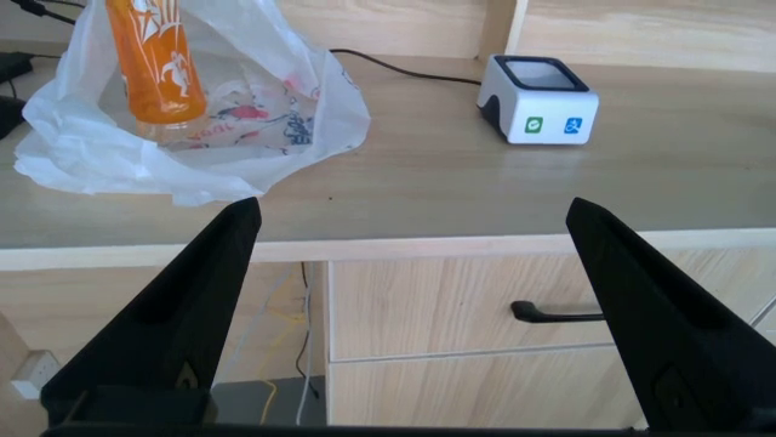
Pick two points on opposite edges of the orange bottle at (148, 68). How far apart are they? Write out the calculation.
True size ≈ 5.8 cm
Edges: (124, 74), (190, 59)
Size in pixels = √((190 - 124)² + (74 - 59)²) = 68 px
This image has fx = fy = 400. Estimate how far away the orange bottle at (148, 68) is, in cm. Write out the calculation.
Depth = focal length · true size / size in pixels = 400 · 5.8 / 68 = 34.1 cm
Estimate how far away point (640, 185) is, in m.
0.378
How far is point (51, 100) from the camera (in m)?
0.344
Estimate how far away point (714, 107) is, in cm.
58.3
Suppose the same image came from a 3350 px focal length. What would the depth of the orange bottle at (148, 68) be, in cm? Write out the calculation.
Depth = focal length · true size / size in pixels = 3350 · 5.8 / 68 = 285.7 cm
